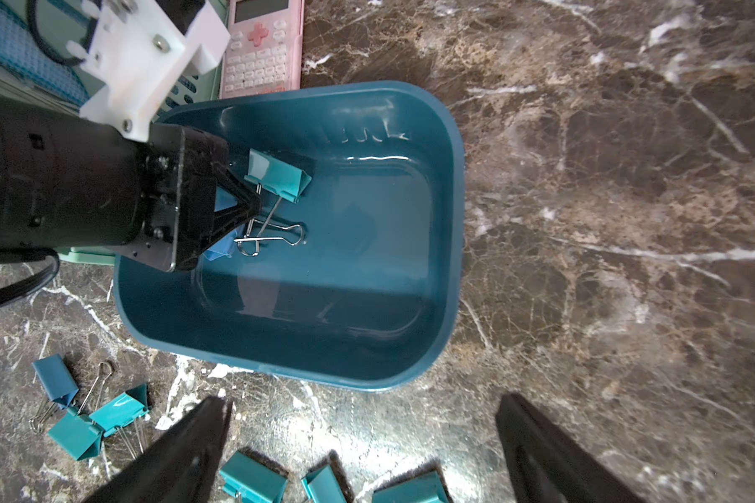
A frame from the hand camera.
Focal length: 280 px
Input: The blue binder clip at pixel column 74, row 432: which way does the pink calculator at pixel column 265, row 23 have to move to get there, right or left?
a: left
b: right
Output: a: left
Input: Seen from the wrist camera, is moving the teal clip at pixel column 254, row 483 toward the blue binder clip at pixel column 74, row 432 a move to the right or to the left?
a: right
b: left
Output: b: left
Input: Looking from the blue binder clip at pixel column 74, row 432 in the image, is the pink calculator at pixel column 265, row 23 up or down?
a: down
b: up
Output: b: up
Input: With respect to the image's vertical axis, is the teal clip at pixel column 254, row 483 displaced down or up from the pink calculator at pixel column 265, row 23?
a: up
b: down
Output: b: down
